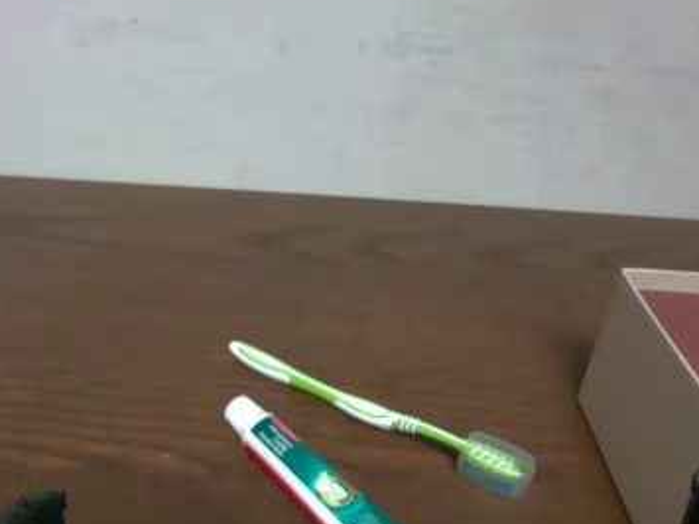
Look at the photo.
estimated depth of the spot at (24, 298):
17.0 in
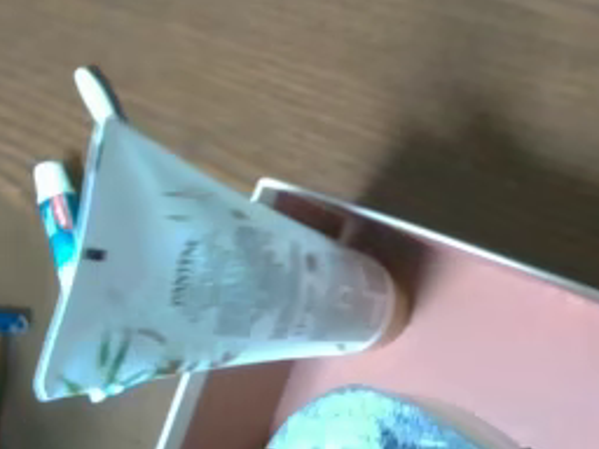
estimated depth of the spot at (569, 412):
13.2 in
